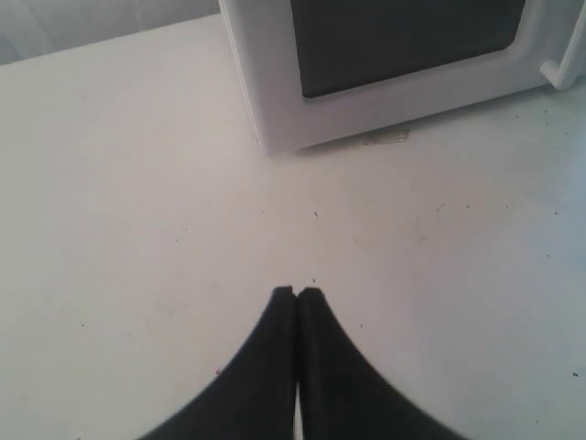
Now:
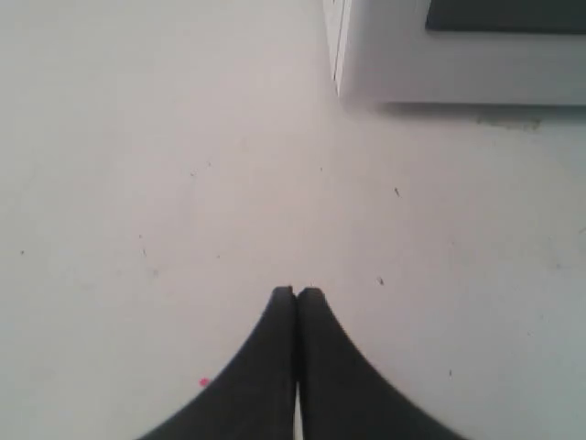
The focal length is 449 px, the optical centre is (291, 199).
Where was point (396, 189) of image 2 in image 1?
[315, 212]
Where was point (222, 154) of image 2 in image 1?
[192, 220]
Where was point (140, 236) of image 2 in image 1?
[154, 294]
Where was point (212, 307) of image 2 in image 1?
[211, 326]
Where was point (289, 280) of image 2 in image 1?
[255, 296]
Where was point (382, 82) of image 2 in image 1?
[288, 140]
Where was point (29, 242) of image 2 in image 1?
[85, 318]
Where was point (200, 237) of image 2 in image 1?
[193, 284]
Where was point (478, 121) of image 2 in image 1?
[365, 143]
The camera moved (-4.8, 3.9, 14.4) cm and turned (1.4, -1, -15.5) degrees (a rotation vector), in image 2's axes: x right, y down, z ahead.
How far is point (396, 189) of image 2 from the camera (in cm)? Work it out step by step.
In image 1: (315, 212)
Lens distortion: small
Without the rotation = (315, 212) rotated by (-1.4, 1, 15.5) degrees = (317, 230)
Parallax in x = 317 - 396 = -79 px
Pixels from centre = 317 - 291 = 26 px
Depth = (focal length · move right - pixels from centre · move ahead) / parallax = (449 · (-4.8) - 26 · 14.4) / (-79) = (-2155.2 - 374.4) / (-79) = -2529.6 / (-79) = 32.0 cm
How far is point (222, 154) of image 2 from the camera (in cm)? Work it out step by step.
In image 1: (192, 220)
Lens distortion: small
Without the rotation = (192, 220) rotated by (-1.4, 1, 15.5) degrees = (197, 205)
Parallax in y = 205 - 154 = 51 px
Pixels from centre = 205 - 199 = 6 px
Depth = (focal length · move down - pixels from centre · move ahead) / parallax = (449 · 3.9 - 6 · 14.4) / 51 = (1751.1 - 86.4) / 51 = 1664.7 / 51 = 32.6 cm
